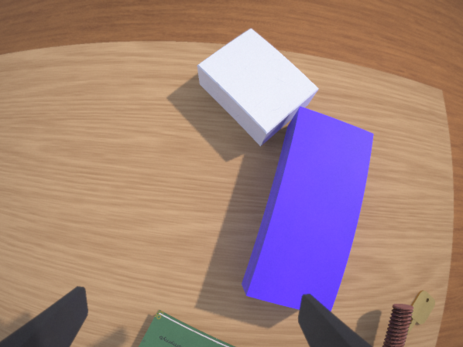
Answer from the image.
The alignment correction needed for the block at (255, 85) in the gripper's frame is 0.044 meters right and 0.109 meters up.
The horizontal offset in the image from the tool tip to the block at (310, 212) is 0.075 meters right.
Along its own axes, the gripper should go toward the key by 0.208 meters right and 0.079 meters down.
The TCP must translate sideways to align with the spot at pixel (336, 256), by 0.093 meters right.
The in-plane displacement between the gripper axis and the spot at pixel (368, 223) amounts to 0.144 meters right and 0.001 meters up.
